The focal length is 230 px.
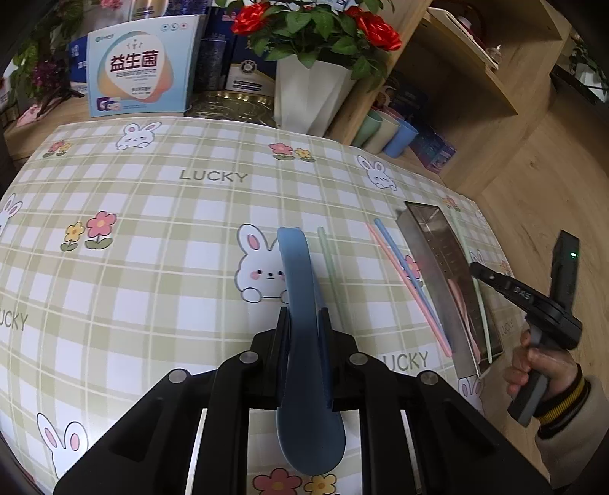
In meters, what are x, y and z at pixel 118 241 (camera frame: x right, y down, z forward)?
(-0.196, -0.013, 0.193)

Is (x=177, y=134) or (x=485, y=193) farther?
(x=485, y=193)

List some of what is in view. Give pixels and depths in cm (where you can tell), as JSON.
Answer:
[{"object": "light blue box", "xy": [141, 72]}, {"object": "tray", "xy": [426, 244], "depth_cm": 30.1}, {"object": "blue spoon", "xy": [301, 289], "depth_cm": 12.7}, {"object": "green chopstick", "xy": [329, 263], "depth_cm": 27.1}]

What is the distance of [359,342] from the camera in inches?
8.90

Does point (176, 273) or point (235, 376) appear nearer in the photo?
point (235, 376)

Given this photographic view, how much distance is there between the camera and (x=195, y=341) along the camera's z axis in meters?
0.176

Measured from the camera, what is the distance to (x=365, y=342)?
0.749ft

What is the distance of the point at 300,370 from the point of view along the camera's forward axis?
0.352ft

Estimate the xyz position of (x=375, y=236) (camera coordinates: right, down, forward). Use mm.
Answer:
(104, -25, 323)

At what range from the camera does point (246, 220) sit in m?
0.264

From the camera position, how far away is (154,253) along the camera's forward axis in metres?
0.204

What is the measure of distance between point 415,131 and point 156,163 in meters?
0.616

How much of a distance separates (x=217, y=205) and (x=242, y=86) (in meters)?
0.497

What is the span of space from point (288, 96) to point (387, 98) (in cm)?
34.9

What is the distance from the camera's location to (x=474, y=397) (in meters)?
0.225

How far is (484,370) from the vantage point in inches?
8.24

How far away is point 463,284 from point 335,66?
42.5 cm

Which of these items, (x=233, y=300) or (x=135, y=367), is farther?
(x=233, y=300)
